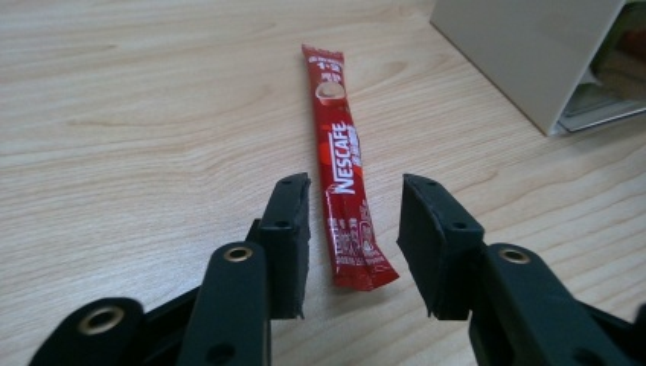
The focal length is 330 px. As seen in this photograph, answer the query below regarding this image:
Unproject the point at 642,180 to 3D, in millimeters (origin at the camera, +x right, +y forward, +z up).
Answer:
(177, 182, 2)

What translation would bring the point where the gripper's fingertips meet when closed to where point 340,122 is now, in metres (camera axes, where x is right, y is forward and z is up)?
(-0.001, 0.044, 0.036)

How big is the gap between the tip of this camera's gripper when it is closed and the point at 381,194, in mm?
47

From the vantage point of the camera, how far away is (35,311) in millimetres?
112

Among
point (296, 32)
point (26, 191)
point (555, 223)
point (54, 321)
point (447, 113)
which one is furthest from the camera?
point (296, 32)

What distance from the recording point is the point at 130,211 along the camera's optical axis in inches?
5.36

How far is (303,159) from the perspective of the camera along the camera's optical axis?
0.533 feet

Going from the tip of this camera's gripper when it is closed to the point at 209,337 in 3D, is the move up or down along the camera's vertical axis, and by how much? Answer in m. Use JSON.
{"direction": "down", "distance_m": 0.017}

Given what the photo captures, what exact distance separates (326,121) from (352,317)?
3.44 inches

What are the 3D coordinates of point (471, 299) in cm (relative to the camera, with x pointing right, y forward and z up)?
(3.1, 7.0, -2.5)

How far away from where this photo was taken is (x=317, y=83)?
0.176 m

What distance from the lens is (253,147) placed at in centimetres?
16.3

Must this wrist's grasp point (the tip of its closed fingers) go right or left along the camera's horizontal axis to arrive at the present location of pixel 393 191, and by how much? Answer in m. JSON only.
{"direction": "right", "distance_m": 0.024}

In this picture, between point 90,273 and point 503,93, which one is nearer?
point 90,273

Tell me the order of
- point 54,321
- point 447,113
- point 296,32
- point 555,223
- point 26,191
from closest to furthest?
point 54,321 < point 26,191 < point 555,223 < point 447,113 < point 296,32

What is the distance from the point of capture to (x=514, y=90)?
20.4 cm

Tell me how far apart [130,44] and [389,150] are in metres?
0.162

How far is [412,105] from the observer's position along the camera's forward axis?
0.195 metres

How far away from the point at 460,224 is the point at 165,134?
0.468ft

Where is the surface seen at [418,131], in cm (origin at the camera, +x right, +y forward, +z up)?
(5.3, 18.3, 2.9)

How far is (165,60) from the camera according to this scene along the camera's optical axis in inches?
7.44

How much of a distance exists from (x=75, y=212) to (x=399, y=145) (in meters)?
0.151

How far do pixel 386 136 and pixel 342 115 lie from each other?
0.032m

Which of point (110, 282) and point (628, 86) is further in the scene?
point (628, 86)

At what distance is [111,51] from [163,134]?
2.92 inches

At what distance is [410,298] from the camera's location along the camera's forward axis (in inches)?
5.16
